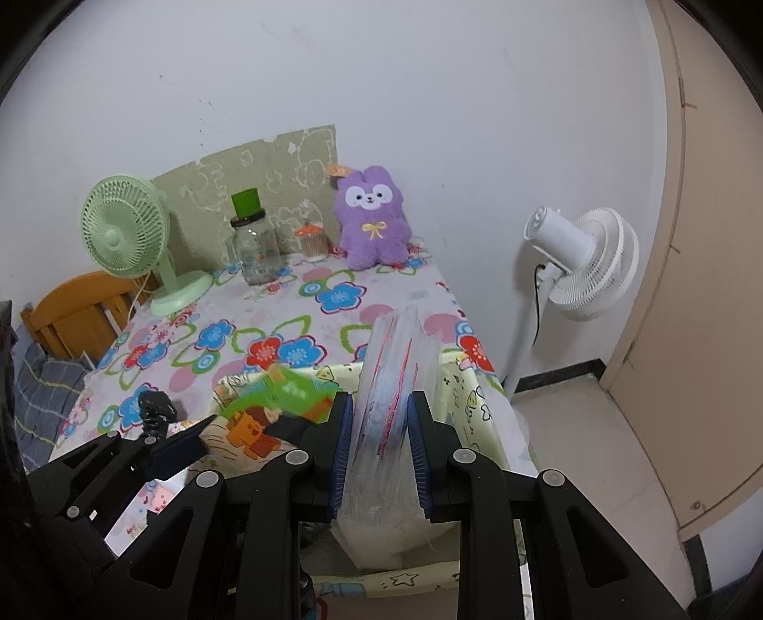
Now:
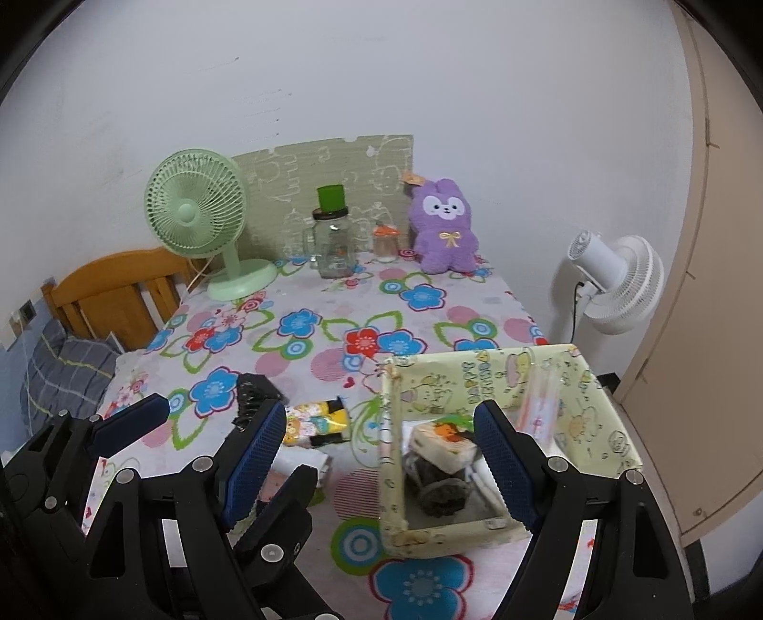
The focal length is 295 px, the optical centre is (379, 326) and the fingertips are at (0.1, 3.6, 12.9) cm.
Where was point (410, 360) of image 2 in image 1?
[245, 380]
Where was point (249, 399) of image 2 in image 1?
[146, 415]
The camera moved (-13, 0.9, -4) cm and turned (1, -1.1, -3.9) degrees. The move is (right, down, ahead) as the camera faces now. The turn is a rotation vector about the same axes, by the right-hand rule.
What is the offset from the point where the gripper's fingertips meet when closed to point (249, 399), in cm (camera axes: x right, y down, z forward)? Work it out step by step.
Same point in image 1: (146, 415)
Lens distortion: too large to triangulate
Estimated depth: about 29.6 cm
Right of the camera: about -14.4 cm
Down from the camera: about 8.1 cm
From the fingertips = (right, down, depth) - fingertips = (-14.4, 8.1, 29.6) - (0.1, 3.6, 12.9) = (-14.5, 4.5, 16.7) cm
Between the fingers? no
